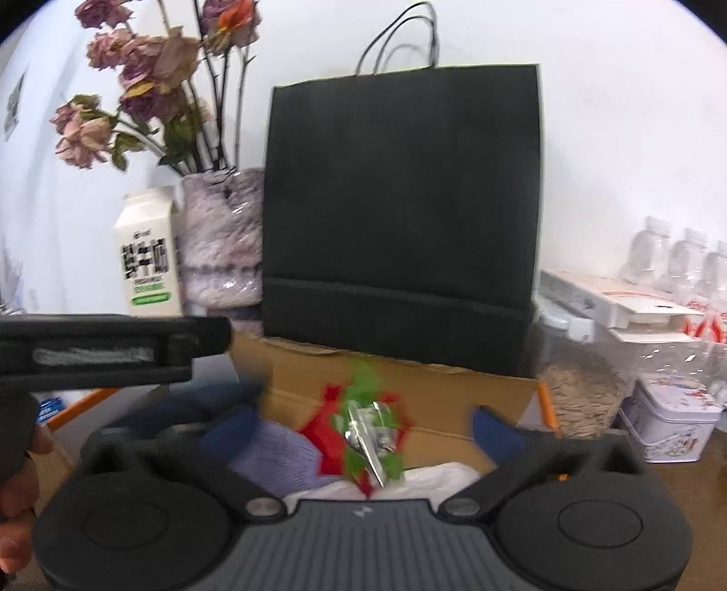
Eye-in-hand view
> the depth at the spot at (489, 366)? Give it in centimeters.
Roughly 26.9 centimeters.
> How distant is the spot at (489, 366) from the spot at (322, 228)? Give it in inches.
Roughly 7.4 inches.
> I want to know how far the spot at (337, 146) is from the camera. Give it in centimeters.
Roughly 26.4 centimeters.
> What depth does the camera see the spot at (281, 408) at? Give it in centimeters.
Roughly 33.7 centimeters.
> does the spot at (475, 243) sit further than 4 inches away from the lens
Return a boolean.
True
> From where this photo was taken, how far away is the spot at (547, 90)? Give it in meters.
Roughly 0.264 meters.
